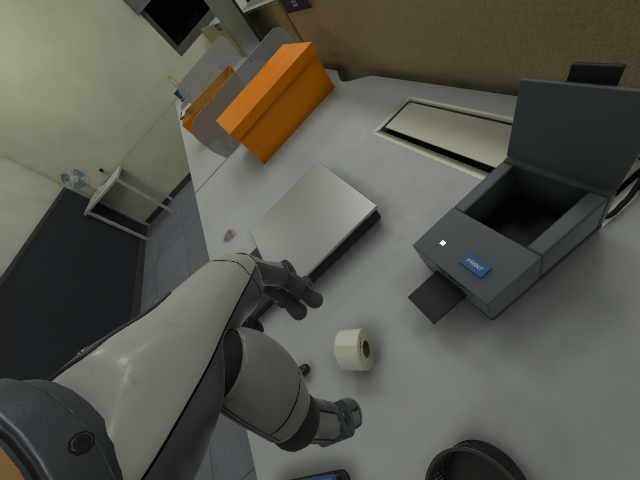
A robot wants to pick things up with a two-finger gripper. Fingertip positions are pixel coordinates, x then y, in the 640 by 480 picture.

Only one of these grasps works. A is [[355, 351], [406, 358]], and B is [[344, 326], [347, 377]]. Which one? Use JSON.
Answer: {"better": "B", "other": "finger_hits_object"}

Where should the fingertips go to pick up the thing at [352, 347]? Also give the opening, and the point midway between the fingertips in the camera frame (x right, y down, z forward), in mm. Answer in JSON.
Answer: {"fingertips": [[357, 380], [360, 322]], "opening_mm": 84, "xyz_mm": [61, 172, 399]}

